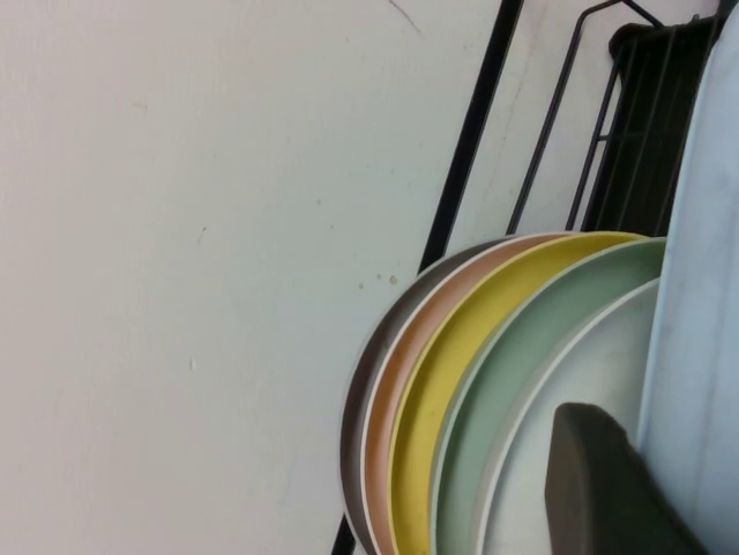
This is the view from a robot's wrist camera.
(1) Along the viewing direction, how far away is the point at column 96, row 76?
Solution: 0.276 meters
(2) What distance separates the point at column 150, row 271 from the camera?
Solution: 0.293 meters
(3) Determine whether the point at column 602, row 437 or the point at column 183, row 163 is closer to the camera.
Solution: The point at column 602, row 437
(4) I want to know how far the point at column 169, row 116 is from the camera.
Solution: 0.292 meters
